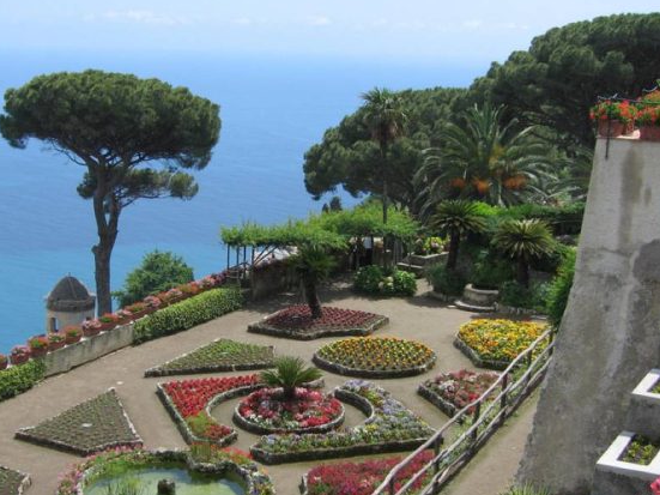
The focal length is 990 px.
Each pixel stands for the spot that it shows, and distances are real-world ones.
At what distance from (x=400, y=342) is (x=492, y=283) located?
22.5ft

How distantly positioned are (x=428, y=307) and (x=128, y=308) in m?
11.0

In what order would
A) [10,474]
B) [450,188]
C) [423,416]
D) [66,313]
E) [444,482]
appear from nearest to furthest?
[444,482] < [10,474] < [423,416] < [66,313] < [450,188]

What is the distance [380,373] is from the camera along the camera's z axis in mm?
28891

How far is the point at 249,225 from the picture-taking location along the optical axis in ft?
118

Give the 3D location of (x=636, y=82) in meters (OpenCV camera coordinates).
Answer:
(13.81, -7.46, 45.26)

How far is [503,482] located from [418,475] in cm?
146

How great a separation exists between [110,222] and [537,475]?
117 ft

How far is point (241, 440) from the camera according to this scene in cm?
2451

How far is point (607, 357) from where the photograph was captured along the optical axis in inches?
599

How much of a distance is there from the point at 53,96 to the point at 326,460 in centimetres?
2576

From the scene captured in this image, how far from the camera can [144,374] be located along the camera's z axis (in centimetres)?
2932

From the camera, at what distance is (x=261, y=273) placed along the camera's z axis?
37.0m

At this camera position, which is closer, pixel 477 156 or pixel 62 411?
pixel 62 411

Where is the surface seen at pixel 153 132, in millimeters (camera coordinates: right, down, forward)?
(-8002, -5228, 44582)

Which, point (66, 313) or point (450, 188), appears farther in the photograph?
point (450, 188)

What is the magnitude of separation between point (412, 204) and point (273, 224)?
1851 centimetres

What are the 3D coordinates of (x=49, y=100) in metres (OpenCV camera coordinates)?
(-12.30, -6.47, 42.86)

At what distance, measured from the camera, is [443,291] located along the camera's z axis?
122 ft

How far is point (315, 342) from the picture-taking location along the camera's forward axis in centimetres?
3246

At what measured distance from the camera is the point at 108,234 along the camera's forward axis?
4675 centimetres

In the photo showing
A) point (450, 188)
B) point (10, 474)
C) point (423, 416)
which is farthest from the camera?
point (450, 188)

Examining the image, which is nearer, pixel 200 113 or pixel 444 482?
pixel 444 482
